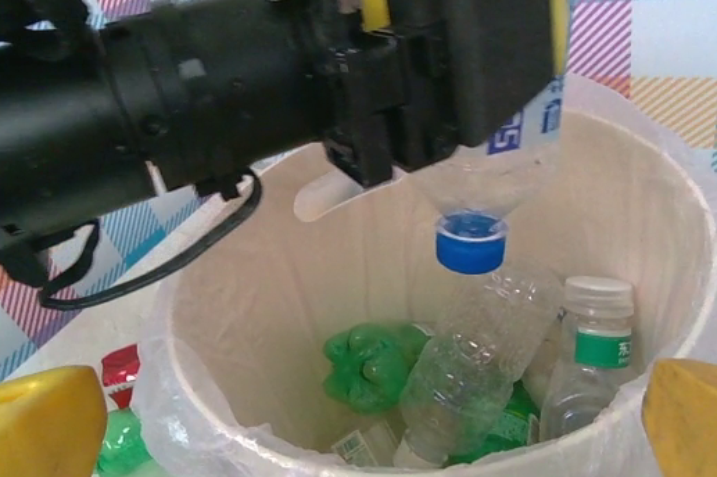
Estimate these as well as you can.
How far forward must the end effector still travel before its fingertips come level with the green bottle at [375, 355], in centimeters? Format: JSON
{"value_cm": 21.7}
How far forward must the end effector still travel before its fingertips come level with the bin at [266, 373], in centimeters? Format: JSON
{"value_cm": 19.8}
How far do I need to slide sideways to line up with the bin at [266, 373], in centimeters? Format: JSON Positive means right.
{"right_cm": -6.6}
